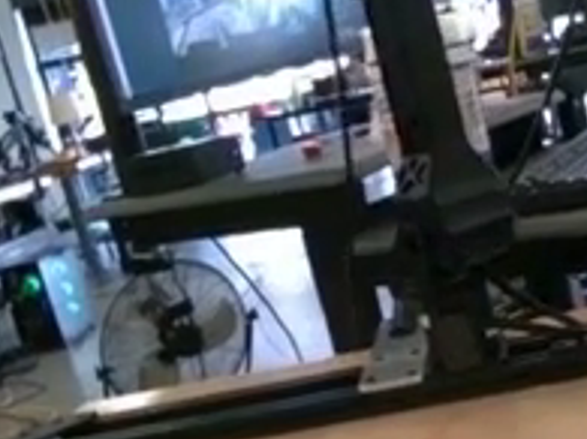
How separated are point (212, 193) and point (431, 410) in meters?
0.646

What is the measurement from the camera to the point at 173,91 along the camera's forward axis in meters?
1.337

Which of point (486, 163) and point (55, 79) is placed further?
point (55, 79)

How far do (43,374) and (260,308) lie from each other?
1.416m

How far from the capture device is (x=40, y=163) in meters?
4.893

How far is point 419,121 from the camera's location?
0.702 m

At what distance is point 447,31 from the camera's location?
754mm

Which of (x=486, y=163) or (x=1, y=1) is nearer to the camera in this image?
(x=486, y=163)

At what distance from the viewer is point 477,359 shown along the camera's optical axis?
0.734 metres

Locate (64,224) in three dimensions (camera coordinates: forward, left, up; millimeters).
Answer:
(5012, 1068, -41)

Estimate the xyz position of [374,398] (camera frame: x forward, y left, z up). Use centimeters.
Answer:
(73.3, -6.2, -13.6)

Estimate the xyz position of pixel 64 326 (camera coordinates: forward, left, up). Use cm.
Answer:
(474.6, 103.0, -50.8)

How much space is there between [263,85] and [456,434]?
93.7cm

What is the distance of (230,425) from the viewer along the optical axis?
2.509 feet

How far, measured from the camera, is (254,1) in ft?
4.963

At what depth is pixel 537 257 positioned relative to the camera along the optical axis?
98.9 cm

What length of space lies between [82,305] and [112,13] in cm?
372.9

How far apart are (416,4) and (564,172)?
0.392 m

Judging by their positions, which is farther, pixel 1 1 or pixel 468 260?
pixel 1 1

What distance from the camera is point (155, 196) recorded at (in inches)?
53.35

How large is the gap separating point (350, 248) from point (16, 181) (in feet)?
12.591
